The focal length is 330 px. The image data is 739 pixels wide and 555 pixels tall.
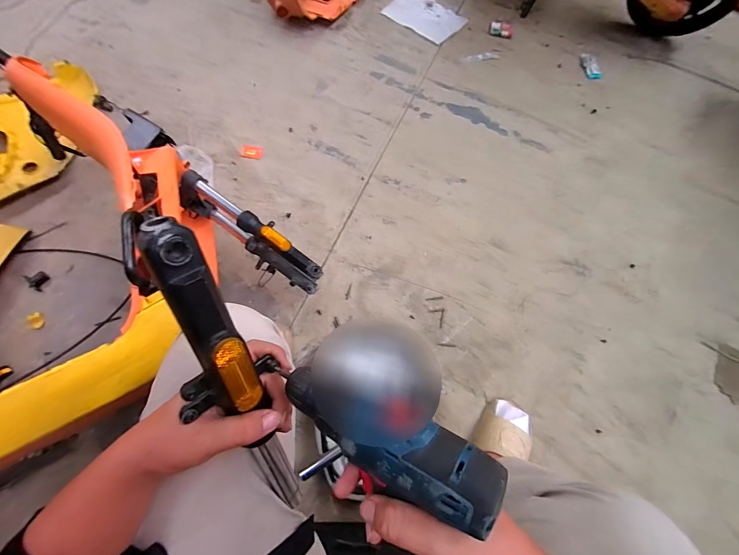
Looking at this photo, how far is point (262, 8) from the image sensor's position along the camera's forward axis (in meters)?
1.35

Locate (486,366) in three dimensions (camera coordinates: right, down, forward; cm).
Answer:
(30.7, 23.4, 86.3)

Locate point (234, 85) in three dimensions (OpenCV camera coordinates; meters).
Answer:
(-0.498, -0.706, 1.217)

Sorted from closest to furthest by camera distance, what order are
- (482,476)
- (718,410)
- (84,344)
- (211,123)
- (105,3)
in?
(482,476)
(84,344)
(718,410)
(211,123)
(105,3)

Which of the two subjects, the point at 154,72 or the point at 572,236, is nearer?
the point at 572,236

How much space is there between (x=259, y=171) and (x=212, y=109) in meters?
0.34

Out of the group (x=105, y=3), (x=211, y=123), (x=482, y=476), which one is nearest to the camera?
(x=482, y=476)

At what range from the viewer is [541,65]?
1228 millimetres

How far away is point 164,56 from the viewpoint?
125.3 cm

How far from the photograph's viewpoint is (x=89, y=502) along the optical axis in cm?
26.8

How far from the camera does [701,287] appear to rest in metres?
0.87

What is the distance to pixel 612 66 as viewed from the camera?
3.857 feet

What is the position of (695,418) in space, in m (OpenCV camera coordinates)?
(0.766, 0.330, 0.773)

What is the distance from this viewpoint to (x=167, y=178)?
64.1 centimetres

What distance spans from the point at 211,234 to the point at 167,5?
1.21 m

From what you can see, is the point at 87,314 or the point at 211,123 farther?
the point at 211,123

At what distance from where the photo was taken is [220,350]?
0.23 m

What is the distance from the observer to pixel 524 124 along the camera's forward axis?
1.18m

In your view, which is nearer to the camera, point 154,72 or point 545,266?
point 545,266

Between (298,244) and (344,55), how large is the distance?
0.80m

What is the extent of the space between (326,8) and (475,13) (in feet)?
1.98

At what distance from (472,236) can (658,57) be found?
1000 millimetres

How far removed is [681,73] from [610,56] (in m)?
0.23
